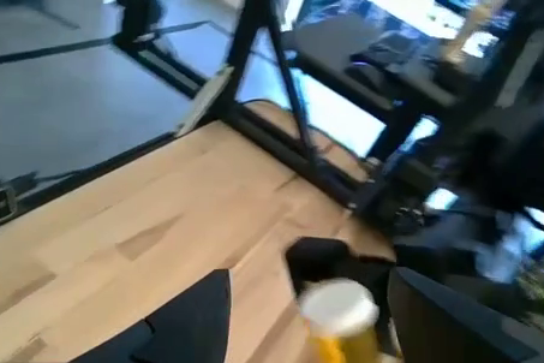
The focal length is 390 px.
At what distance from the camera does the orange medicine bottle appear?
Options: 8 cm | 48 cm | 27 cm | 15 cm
15 cm
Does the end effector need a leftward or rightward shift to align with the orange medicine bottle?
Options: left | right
right
